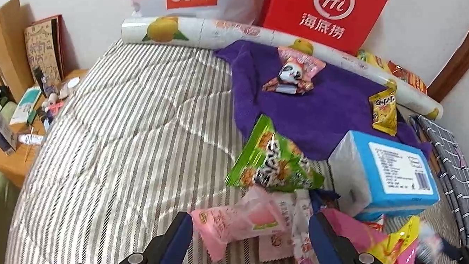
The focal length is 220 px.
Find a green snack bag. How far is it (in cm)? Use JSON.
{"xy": [270, 161], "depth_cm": 19.4}
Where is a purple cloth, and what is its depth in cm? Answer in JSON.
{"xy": [317, 118], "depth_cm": 30.6}
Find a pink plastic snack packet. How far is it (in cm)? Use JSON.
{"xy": [257, 215], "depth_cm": 17.0}
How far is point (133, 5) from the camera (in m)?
0.280
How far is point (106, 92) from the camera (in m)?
0.241
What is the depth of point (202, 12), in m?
0.303
